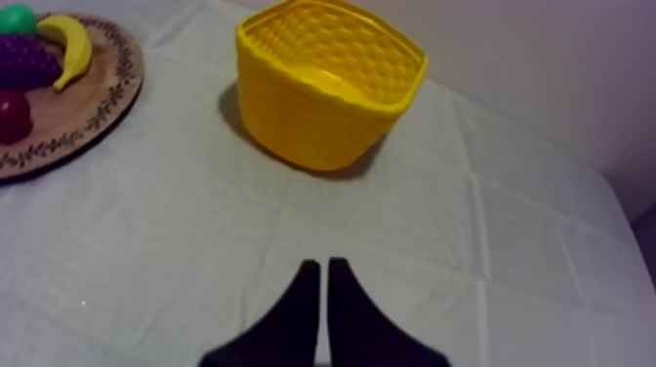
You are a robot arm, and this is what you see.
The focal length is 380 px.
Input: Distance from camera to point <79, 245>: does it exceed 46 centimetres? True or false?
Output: false
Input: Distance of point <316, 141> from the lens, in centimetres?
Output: Point <316, 141> sits about 34.1 centimetres away.
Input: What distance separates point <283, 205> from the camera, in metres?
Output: The camera is 0.344 metres from point <283, 205>.
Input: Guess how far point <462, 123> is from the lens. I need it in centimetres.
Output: 54.5 centimetres, roughly.
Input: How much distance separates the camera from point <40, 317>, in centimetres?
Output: Point <40, 317> sits about 20.1 centimetres away.
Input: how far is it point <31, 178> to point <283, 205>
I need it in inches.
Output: Roughly 9.6 inches.
